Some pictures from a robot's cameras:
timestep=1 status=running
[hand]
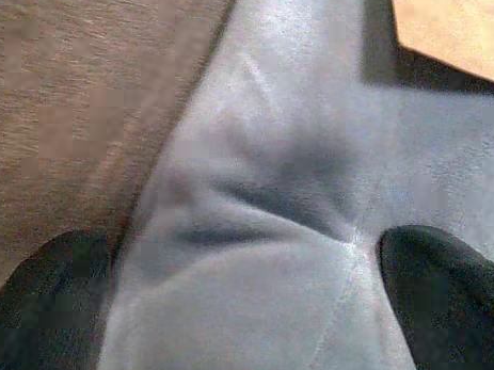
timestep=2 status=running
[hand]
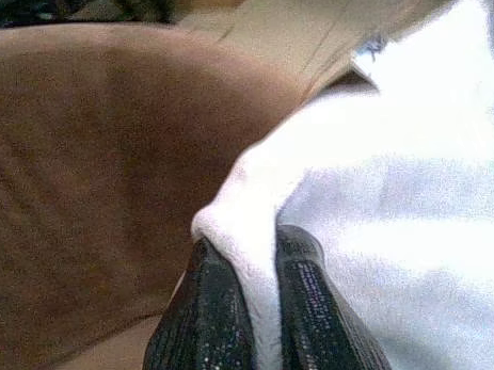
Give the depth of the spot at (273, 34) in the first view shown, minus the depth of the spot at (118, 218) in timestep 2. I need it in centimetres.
-36.2
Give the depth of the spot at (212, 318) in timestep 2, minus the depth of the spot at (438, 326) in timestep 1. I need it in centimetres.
-2.0
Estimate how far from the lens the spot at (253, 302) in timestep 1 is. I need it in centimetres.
9.9
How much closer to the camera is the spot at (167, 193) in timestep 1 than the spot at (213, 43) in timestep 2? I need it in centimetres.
35.6
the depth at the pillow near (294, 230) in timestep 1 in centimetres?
10.8
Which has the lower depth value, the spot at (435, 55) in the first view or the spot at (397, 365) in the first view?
spot at (397, 365) in the first view
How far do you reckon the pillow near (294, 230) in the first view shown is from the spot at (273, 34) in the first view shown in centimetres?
5.4
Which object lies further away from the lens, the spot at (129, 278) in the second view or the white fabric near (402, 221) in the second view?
spot at (129, 278) in the second view
